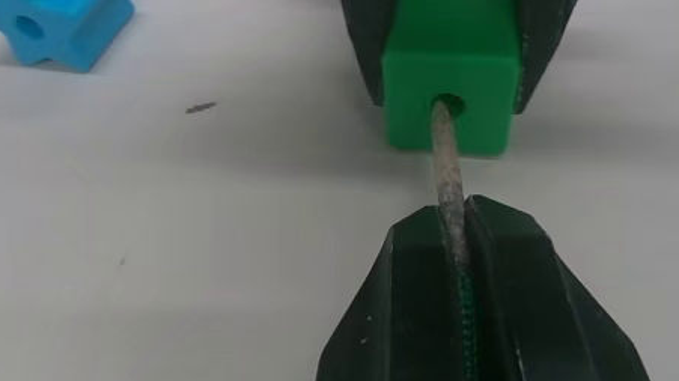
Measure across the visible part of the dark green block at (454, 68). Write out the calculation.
Real size ≈ 2.7 cm
Endpoints: (381, 65), (519, 72)
Size in the image = √((519 − 381)² + (72 − 65)²) = 138 px
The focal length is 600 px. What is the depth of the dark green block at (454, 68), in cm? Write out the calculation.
Distance from the camera = focal length × real size ÷ size in the image = 600 × 2.7 ÷ 138 = 11.7 cm
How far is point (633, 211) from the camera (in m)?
0.125
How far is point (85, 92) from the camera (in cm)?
15.4
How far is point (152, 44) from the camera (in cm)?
16.6
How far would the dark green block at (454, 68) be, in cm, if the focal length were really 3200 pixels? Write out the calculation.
Distance from the camera = focal length × real size ÷ size in the image = 3200 × 2.7 ÷ 138 = 62.6 cm
